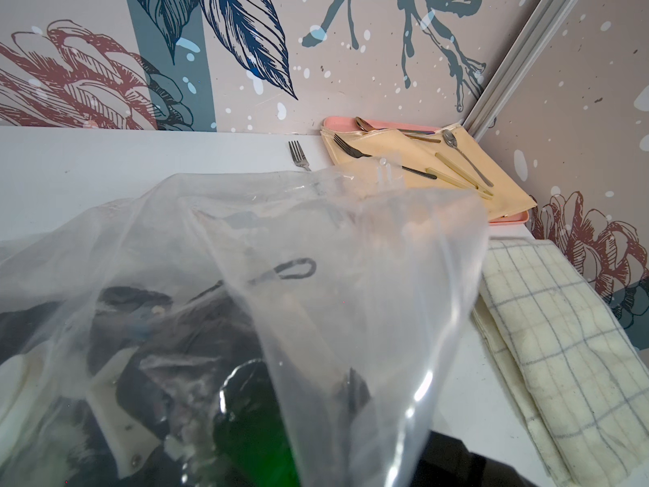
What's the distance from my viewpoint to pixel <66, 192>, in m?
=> About 0.347 metres from the camera.
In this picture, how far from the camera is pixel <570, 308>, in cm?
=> Somewhere near 35.2 centimetres.
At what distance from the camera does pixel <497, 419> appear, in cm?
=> Somewhere near 29.7 centimetres.
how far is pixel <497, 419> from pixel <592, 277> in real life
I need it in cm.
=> That's roughly 36.1 centimetres.
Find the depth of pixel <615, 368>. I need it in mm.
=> I'd estimate 324 millimetres.
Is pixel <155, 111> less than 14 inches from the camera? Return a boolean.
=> False
